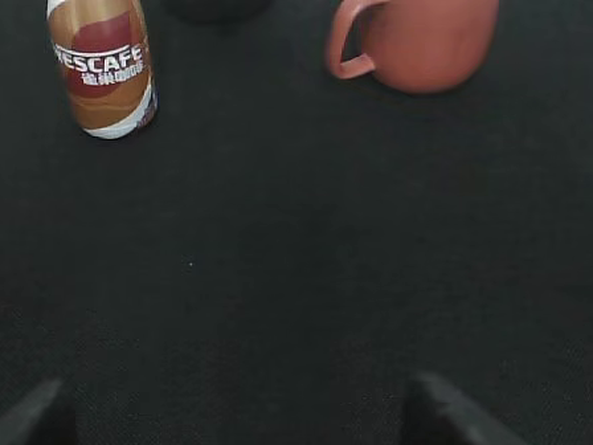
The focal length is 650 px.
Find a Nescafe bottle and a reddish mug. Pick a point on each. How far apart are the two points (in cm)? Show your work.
Nescafe bottle: pixel (98, 66), depth ≈ 25.9 cm
Reddish mug: pixel (416, 39), depth ≈ 27.9 cm
Gap across the image ≈ 13.2 cm
Depth gap = 27.9 − 25.9 = 2.0 cm
Distance = √(gap across the image² + depth gap²) = √(13.2² + 2.0²) = 13.4 cm
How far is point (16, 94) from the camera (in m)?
0.328
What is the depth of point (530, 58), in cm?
32.4
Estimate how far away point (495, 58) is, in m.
0.326
